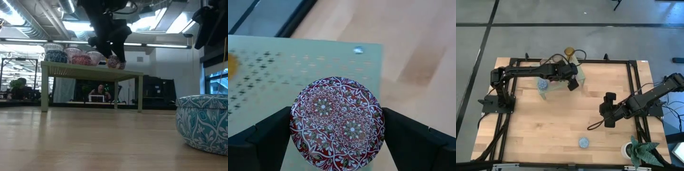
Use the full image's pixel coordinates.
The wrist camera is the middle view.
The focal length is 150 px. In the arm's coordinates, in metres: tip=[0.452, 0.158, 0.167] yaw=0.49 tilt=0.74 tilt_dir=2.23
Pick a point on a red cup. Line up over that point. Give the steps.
Red cup: pixel (337, 124)
Spot straight below the gripper: (335, 113)
Offset right in the image ~ 0.001 m
Offset up in the image ~ -0.009 m
Image right, in the arm's axes = (cos(yaw), sin(yaw)) = (cos(0.49), sin(0.49)) = (0.882, 0.471)
Image up, in the arm's axes = (-sin(yaw), cos(yaw)) = (-0.471, 0.882)
Move = offset right * image right + offset up * image up = 0.001 * (0.882, 0.471) + (-0.009) * (-0.471, 0.882) = (0.005, -0.007) m
Target = tip + move = (0.452, 0.158) + (0.005, -0.007) = (0.457, 0.151) m
Distance to move = sqrt(0.005**2 + (-0.007)**2) = 0.009 m
Lined up to begin with (within 0.02 m)? 0.009 < 0.02, so yes
